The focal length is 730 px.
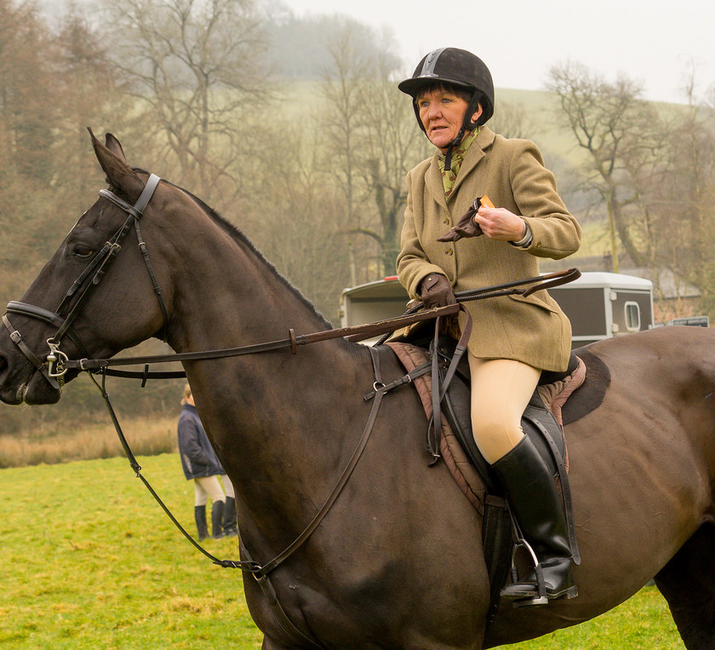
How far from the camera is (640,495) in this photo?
11.3 ft

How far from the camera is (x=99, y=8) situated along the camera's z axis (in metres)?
31.9

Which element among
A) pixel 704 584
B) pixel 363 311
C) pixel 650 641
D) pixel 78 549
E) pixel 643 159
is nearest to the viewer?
pixel 704 584

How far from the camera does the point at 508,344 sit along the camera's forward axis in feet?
10.7

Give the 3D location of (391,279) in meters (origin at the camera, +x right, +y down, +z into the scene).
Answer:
(0.55, -0.74, 12.08)

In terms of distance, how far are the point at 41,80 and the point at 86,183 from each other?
4459 millimetres

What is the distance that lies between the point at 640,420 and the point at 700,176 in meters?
35.3

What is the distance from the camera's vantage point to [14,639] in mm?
6969

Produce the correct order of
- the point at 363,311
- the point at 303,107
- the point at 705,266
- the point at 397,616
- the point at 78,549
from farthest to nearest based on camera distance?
the point at 303,107
the point at 705,266
the point at 363,311
the point at 78,549
the point at 397,616

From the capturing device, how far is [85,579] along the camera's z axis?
8938 millimetres

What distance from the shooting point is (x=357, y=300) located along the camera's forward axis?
13.4m

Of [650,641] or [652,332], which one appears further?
[650,641]

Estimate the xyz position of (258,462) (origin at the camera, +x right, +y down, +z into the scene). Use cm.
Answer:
(-41, 56, 300)

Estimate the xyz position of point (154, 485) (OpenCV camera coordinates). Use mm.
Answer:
(-4365, 3441, 15773)

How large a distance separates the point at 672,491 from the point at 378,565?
1.62m

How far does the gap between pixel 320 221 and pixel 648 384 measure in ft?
98.3

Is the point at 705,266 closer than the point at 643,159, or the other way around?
the point at 705,266

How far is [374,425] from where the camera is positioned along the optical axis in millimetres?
3131

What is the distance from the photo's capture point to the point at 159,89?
32.8 m

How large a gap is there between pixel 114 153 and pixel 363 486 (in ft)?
5.52

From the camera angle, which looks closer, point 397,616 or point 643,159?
point 397,616

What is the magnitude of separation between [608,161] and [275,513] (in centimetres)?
3912

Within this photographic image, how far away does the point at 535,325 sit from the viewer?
3350 mm
